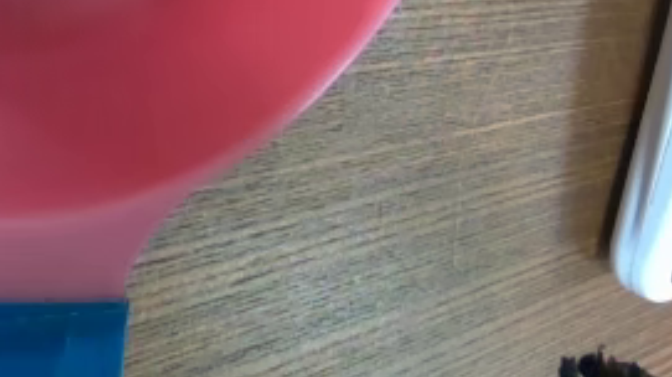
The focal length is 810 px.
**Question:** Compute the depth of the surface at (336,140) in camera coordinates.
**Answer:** Around 13.1 centimetres.

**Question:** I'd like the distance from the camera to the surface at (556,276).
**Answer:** Depth: 19.3 centimetres.

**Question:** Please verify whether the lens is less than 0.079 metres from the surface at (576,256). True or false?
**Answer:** false

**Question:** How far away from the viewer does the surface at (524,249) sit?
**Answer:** Around 18.0 centimetres.

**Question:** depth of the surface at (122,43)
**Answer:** 8.6 centimetres, roughly.

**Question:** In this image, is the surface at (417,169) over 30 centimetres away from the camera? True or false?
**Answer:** false

